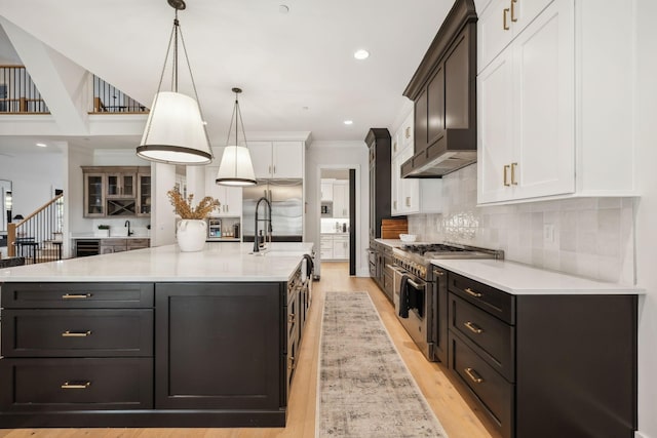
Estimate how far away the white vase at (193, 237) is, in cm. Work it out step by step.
Edge pixels: (191, 219), (191, 252)
Physical size ~ 30.4 cm
Apparent size = 252 - 219 = 33 px
Focal length ~ 320 px
Distance = focal length * physical size / apparent size = 320 * 30.4 / 33 = 294.8 cm
